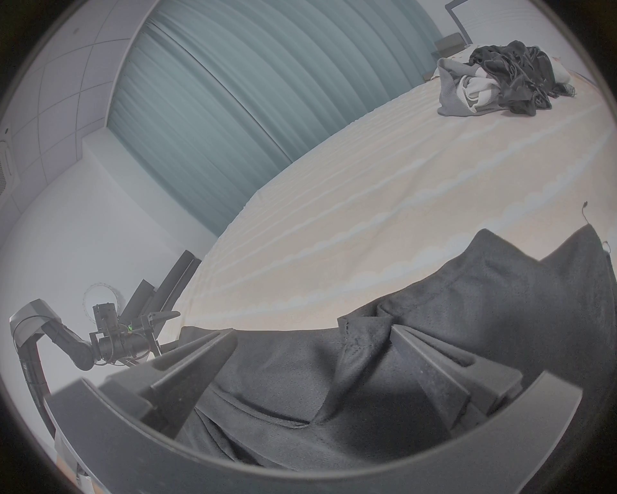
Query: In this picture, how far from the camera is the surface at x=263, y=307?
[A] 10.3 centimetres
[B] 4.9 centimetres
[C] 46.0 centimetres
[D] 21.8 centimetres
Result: [D]
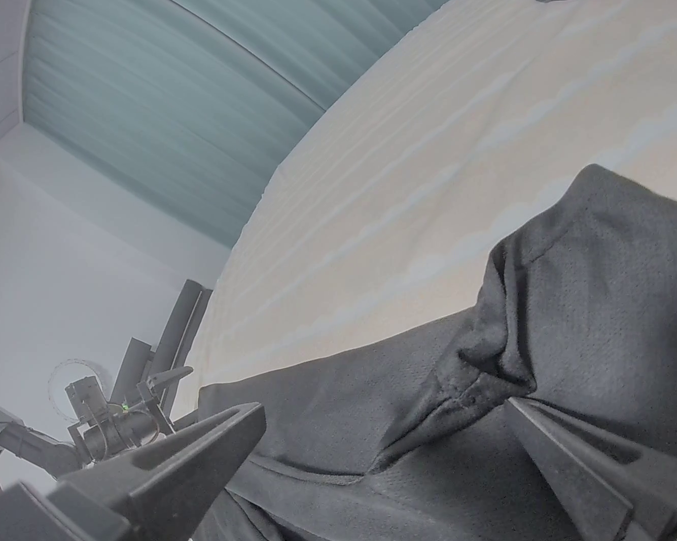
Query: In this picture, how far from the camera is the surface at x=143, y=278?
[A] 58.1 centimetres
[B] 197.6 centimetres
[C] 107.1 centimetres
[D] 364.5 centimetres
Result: [B]
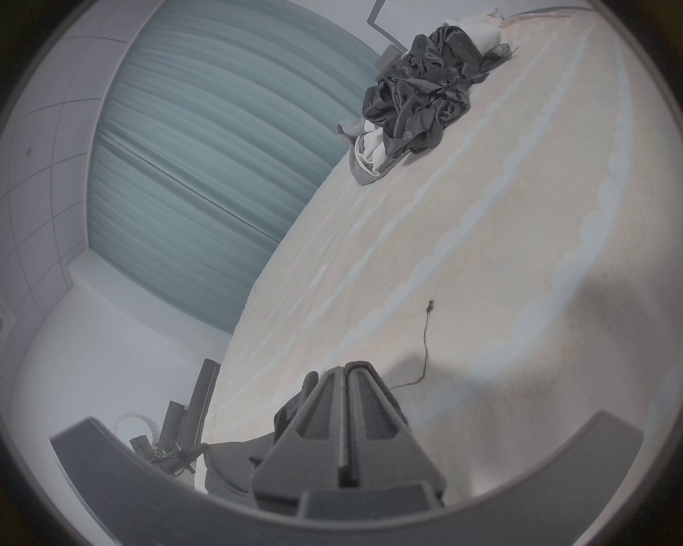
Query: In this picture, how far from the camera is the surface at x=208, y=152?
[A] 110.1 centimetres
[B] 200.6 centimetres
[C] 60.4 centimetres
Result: [A]
